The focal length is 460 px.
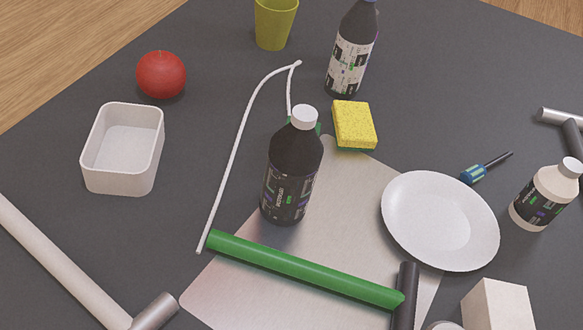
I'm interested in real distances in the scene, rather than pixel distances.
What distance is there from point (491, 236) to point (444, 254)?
0.283 feet

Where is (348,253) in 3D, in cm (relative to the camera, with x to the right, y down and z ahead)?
(7.7, 12.0, 63.1)

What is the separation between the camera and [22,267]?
0.547m

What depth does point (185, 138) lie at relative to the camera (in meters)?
0.724

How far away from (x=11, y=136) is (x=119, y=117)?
6.01 inches

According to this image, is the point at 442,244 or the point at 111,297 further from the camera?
the point at 442,244

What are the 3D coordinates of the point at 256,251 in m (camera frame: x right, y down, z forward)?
(-0.044, 0.109, 0.582)

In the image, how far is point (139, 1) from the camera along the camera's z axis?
2.112 m

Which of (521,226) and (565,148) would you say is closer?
(521,226)

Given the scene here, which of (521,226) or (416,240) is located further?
(521,226)

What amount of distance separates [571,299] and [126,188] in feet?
2.060

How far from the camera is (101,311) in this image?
0.504 m

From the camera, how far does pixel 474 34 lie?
1086 millimetres

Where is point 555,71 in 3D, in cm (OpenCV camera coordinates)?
(58.7, -20.7, 103.2)

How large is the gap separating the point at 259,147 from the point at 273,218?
14.7 centimetres

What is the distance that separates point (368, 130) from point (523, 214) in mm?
267

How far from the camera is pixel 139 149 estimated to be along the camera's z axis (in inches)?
27.20

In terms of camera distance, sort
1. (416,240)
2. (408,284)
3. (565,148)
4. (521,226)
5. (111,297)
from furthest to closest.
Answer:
(565,148)
(521,226)
(416,240)
(408,284)
(111,297)

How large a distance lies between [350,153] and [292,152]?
0.773 ft

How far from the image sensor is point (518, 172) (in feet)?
2.605

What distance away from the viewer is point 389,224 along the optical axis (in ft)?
2.153

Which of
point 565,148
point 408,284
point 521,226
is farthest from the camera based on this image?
point 565,148

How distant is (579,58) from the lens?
109.0cm
